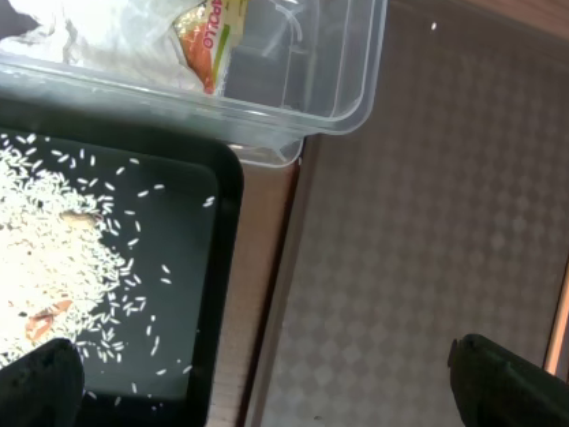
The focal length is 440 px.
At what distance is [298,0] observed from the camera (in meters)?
0.325

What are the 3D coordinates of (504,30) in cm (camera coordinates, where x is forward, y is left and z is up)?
(37.9, -18.6, 15.5)

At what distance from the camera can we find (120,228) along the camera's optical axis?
11.26 inches

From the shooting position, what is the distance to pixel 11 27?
0.903ft

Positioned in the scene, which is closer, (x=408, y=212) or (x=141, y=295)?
(x=141, y=295)

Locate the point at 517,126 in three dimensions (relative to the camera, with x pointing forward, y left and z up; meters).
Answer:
(0.379, -0.196, 0.074)

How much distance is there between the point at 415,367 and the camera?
33.7 cm

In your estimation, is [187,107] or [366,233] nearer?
[187,107]

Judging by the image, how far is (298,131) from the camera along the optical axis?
230 millimetres

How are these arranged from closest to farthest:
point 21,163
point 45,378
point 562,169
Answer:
point 45,378, point 21,163, point 562,169

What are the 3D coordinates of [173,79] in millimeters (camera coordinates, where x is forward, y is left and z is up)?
(263, 67, 81)

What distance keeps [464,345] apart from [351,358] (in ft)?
0.796

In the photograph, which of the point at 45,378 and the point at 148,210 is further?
the point at 148,210

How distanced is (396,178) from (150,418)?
242mm

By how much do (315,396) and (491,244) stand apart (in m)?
0.184

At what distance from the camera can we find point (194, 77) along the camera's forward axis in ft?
0.886

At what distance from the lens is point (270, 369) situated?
307mm

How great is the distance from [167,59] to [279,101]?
8.8 cm

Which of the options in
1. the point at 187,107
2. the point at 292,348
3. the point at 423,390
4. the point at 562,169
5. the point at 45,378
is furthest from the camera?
the point at 562,169

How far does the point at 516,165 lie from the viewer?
0.375 metres

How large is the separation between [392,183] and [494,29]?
166 millimetres

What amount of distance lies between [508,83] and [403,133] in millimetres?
112

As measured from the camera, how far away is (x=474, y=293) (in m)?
0.356
